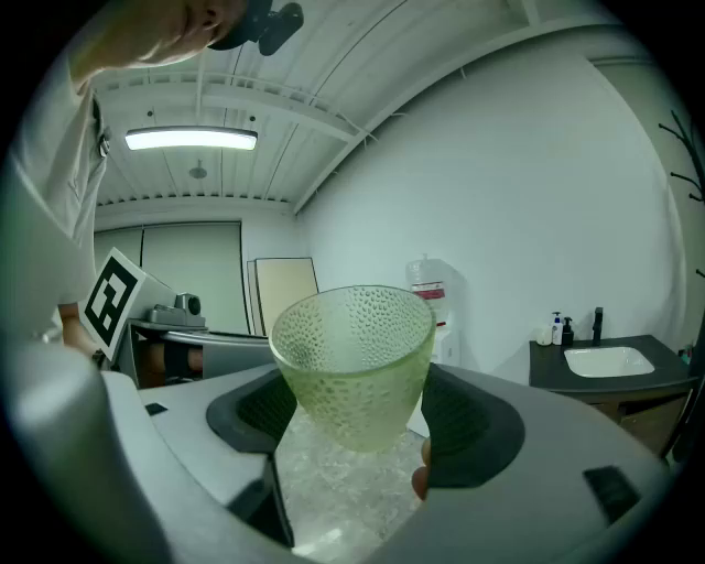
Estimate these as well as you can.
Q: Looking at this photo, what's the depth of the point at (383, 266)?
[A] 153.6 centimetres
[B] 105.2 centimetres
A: [A]
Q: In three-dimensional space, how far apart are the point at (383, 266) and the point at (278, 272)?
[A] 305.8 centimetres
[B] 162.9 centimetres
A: [B]
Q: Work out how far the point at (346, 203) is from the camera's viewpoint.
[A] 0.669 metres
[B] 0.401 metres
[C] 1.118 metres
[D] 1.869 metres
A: [D]
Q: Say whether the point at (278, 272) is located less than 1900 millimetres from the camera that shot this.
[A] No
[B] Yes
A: [A]
